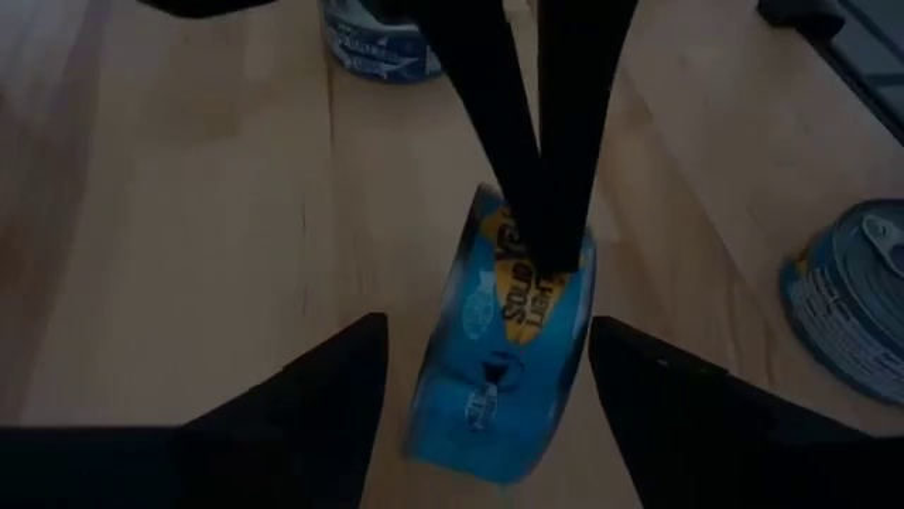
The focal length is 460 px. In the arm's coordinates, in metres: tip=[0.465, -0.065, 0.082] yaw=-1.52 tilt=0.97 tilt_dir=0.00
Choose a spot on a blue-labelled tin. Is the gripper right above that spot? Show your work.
Blue-labelled tin: pixel (503, 352)
Spot straight below the gripper: (497, 338)
Error right in the picture ≈ 0.000 m
Error up in the picture ≈ -0.007 m
Picture right, in the arm's axes = (cos(yaw), sin(yaw)) = (cos(-1.52), sin(-1.52)) = (0.051, -0.999)
Picture up, in the arm's axes = (-sin(yaw), cos(yaw)) = (0.999, 0.051)
Move = error right × picture right + error up × picture up = 0.000 × (0.051, -0.999) + (-0.007) × (0.999, 0.051) = (-0.007, 0.000) m
Goal = tip + move = (0.465, -0.065) + (-0.007, 0.000) = (0.458, -0.065) m
Length of the move = √((-0.007)² + 0.000²) = 0.007 m
Lined up (within 0.02 m)? 0.007 < 0.02, so yes
